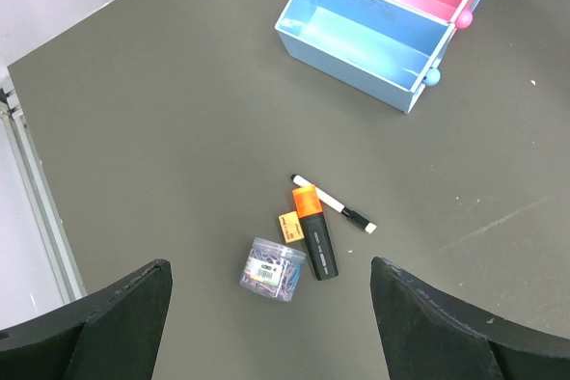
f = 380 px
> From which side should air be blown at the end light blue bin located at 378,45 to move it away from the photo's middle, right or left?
Left.
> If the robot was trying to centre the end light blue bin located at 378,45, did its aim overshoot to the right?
No.
